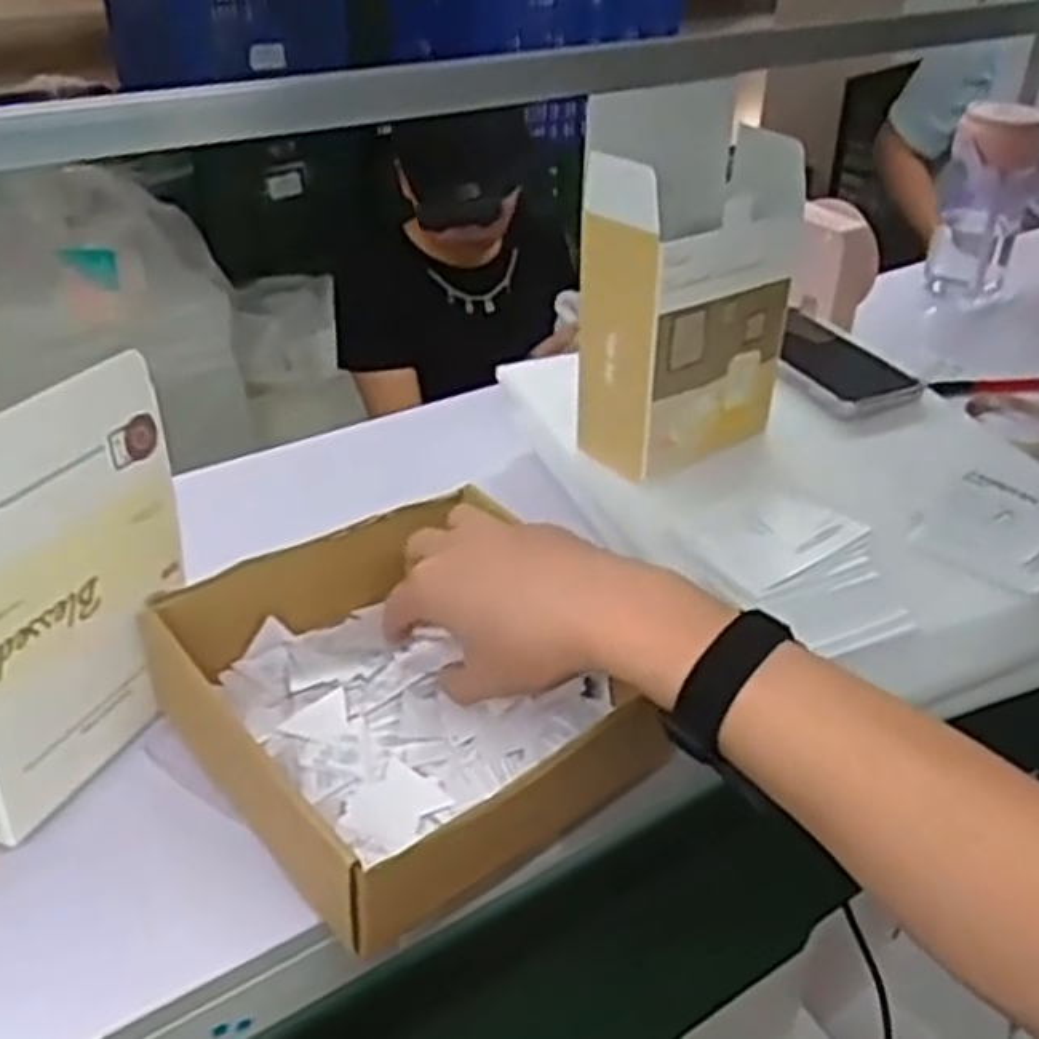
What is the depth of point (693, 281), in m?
0.644
